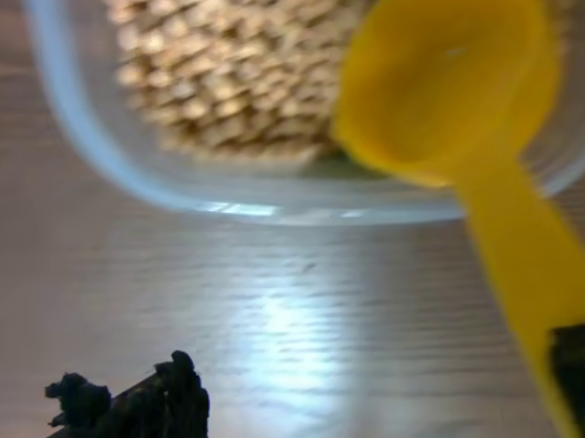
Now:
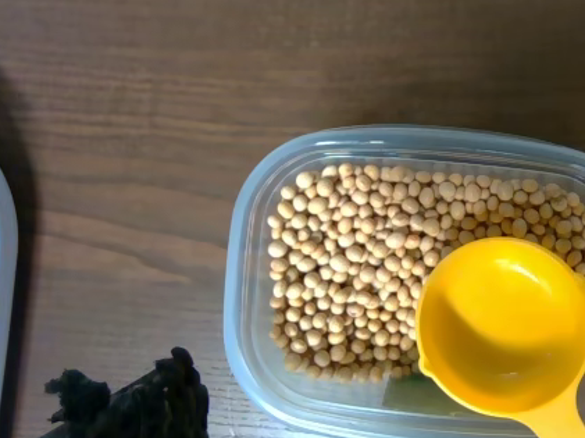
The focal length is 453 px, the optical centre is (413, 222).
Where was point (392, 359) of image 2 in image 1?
[310, 133]
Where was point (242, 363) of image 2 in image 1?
[92, 139]
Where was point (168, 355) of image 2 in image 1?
[38, 173]
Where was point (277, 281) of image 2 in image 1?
[122, 25]
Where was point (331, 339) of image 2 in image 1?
[221, 110]
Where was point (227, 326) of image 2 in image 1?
[53, 86]
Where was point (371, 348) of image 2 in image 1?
[280, 121]
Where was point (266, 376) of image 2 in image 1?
[133, 156]
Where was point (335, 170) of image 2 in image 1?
out of view
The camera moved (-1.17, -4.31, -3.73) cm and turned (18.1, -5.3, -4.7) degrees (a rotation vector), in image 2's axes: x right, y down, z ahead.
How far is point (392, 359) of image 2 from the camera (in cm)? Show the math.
In image 1: (310, 133)
Lens distortion: small
Corrected for the turn = (310, 133) rotated by (-18.1, 5.3, 4.7) degrees = (356, 271)
Shift in y = 271 - 359 = -88 px
Pixels from centre = 271 - 222 = 49 px
Depth = (focal length · move down - pixels from centre · move ahead) / shift = (453 · (-4.31) - 49 · (-3.73)) / (-88) = (-1952.43 - (-182.77)) / (-88) = -1769.66 / (-88) = 20.1 cm
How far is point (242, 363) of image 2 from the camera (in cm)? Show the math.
In image 1: (92, 139)
Lens distortion: small
Corrected for the turn = (92, 139) rotated by (-18.1, 5.3, 4.7) degrees = (157, 261)
Shift in y = 261 - 363 = -102 px
Pixels from centre = 261 - 222 = 39 px
Depth = (focal length · move down - pixels from centre · move ahead) / shift = (453 · (-4.31) - 39 · (-3.73)) / (-102) = (-1952.43 - (-145.47)) / (-102) = -1806.96 / (-102) = 17.7 cm
